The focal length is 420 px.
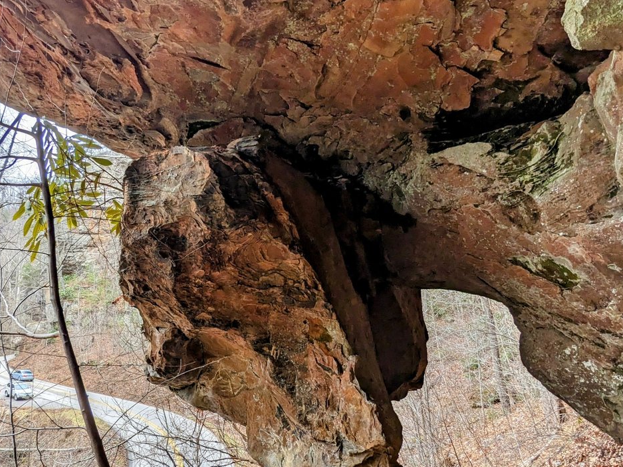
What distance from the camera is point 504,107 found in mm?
3075

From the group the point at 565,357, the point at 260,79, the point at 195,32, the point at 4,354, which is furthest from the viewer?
the point at 565,357

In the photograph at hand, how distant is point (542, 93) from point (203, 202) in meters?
2.24

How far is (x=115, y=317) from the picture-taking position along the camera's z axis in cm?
558

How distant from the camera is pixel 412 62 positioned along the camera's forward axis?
110 inches

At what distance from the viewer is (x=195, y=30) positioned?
247 centimetres

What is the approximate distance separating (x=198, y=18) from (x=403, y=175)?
1.87 metres

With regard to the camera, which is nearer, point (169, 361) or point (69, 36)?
point (69, 36)

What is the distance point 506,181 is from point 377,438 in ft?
6.43

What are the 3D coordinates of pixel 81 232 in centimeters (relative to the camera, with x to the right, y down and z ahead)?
(-162, 0, 278)

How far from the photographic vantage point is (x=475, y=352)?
10.2 meters

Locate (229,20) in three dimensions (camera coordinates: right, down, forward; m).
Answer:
(-0.47, -1.16, 2.39)

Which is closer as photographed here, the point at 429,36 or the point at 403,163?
the point at 429,36

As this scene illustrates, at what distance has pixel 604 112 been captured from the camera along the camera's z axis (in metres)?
2.07

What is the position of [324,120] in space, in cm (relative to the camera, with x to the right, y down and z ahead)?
(6, -82, 328)

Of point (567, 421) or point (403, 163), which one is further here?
point (567, 421)

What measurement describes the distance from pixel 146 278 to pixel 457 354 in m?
9.34

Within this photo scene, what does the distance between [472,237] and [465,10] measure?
4.95 ft

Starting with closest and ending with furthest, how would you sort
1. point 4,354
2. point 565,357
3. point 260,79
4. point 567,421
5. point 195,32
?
point 4,354, point 195,32, point 260,79, point 565,357, point 567,421

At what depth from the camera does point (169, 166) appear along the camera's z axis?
2.62m

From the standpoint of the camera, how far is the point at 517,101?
3.03 metres

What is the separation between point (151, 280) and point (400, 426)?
222cm

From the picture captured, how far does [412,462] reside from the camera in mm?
8254
